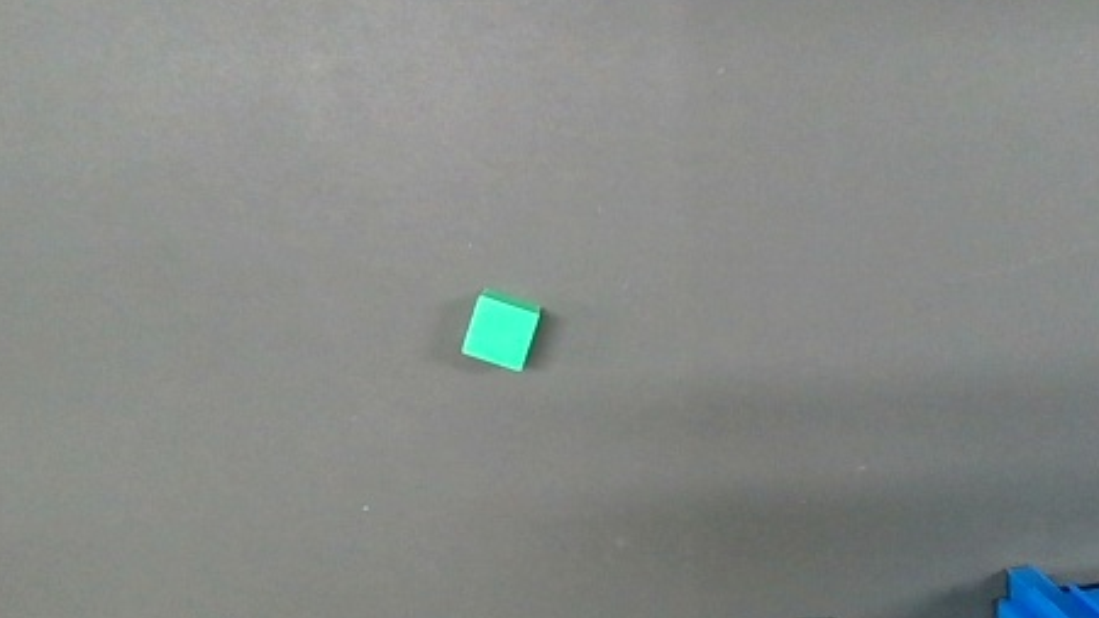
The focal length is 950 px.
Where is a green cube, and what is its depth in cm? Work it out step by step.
Location: (504, 323)
Edge pixels: (491, 361), (512, 299)
Size in the image = √((512 − 491)² + (361 − 299)²) = 65 px
True size ≈ 3.9 cm
Distance = focal length × true size / size in the image = 950 × 3.9 / 65 = 57.0 cm
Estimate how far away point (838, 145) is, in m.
0.56
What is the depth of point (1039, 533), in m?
0.59
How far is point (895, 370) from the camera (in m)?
0.58
